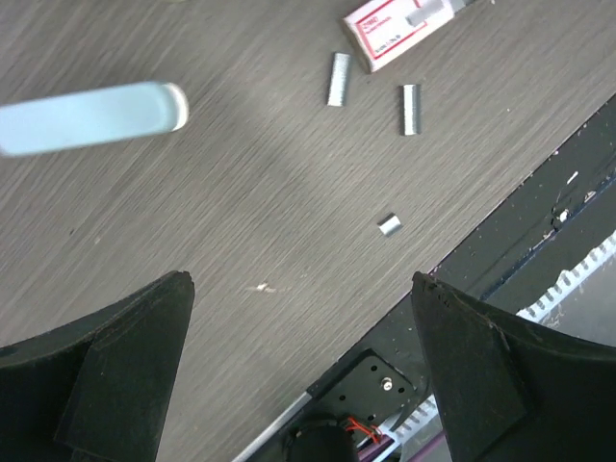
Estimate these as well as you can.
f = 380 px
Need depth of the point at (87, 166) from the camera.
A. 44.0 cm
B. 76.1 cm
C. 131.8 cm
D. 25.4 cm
D
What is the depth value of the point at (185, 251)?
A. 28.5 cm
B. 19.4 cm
A
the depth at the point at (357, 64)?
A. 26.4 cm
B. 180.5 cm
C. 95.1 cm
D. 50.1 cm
A
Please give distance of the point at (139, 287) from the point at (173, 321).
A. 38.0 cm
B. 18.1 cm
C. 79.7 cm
B
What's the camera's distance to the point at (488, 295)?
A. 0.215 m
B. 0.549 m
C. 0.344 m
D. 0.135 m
C
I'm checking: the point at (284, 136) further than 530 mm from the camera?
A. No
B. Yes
A
